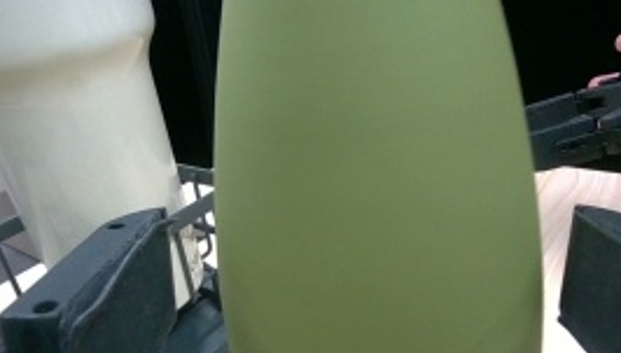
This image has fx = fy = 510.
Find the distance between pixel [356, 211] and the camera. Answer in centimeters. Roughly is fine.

8

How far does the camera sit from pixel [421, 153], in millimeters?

75

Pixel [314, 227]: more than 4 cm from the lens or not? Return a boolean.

True

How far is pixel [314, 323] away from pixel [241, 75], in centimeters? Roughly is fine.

4

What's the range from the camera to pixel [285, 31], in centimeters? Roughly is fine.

8

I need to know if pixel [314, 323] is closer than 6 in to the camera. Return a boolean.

True

